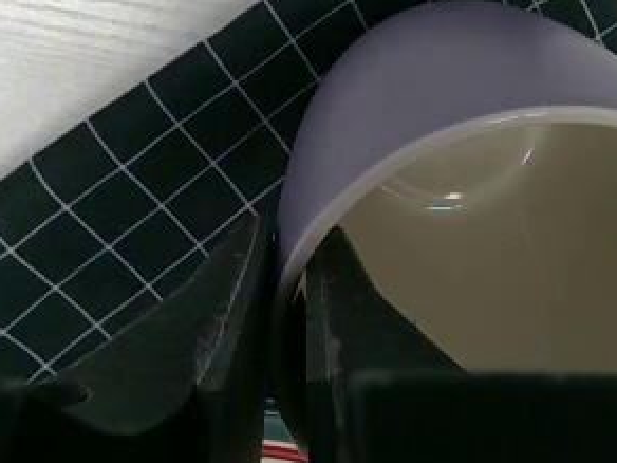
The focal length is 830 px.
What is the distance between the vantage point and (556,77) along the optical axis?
12.3 cm

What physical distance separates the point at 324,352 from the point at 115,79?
138 millimetres

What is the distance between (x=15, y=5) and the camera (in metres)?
0.20

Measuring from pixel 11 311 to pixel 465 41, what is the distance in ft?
0.44

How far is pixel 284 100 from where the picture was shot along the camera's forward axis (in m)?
0.21

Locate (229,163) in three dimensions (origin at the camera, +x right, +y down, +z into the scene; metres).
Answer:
(-0.020, -0.018, 0.212)

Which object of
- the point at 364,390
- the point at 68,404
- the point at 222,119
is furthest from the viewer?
the point at 222,119

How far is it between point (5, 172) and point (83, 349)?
0.05m

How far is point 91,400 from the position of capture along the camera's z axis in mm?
71

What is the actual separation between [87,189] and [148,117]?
0.94 inches

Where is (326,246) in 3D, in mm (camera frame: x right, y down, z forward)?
(3, 2, 125)

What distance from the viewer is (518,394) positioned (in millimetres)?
34

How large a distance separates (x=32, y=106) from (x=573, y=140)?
135mm

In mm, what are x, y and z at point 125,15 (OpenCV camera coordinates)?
(-46, -54, 203)

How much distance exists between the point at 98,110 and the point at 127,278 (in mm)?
44

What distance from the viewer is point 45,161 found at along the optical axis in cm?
20.3

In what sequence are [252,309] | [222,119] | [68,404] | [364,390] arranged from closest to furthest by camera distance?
[364,390]
[68,404]
[252,309]
[222,119]

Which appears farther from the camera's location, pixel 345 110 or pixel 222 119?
pixel 222 119

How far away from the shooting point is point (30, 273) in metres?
0.21

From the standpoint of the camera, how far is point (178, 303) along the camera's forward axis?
10.3 centimetres

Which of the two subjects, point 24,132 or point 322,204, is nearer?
point 322,204

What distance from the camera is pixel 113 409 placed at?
6.8cm

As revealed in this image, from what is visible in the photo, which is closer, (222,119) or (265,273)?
(265,273)
